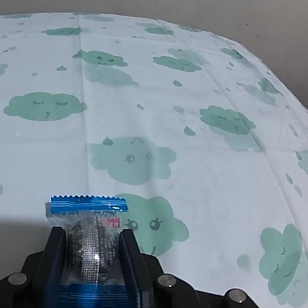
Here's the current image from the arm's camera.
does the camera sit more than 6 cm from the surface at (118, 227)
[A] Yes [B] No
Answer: [A]
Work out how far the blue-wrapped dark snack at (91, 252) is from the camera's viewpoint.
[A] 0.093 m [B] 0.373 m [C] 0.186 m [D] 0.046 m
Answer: [A]
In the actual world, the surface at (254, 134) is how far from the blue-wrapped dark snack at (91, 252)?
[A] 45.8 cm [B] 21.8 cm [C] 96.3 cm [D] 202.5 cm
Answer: [B]
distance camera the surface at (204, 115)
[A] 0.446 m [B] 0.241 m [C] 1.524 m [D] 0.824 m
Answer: [B]
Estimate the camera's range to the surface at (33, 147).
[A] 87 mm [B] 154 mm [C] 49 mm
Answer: [B]
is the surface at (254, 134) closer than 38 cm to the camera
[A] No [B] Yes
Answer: [B]
